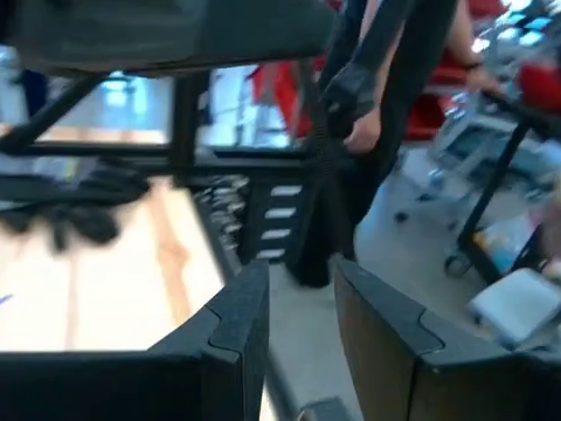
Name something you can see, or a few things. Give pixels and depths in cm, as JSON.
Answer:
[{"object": "gloves", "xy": [23, 192], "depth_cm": 40.7}]

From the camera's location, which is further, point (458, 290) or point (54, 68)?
point (458, 290)

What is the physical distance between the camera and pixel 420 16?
61.8 centimetres

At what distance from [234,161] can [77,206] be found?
0.238 metres

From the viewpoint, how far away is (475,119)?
1.748m

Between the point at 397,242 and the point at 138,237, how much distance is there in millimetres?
1654

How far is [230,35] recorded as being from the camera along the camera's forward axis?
0.105m

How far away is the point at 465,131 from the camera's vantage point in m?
1.789

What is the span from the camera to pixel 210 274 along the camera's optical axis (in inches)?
15.21

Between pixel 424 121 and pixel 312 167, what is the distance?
61.23 inches

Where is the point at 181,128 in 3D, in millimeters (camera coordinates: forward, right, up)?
(515, -135, 112)

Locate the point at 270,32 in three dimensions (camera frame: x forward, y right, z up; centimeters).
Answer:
(10.6, -0.3, 5.0)

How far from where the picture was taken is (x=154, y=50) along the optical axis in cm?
10.4

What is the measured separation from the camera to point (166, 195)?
0.500m

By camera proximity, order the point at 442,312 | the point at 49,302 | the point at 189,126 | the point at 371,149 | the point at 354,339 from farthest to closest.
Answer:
the point at 442,312 → the point at 371,149 → the point at 189,126 → the point at 49,302 → the point at 354,339

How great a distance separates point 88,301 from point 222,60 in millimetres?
292

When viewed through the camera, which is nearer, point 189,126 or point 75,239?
point 75,239

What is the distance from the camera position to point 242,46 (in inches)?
4.20
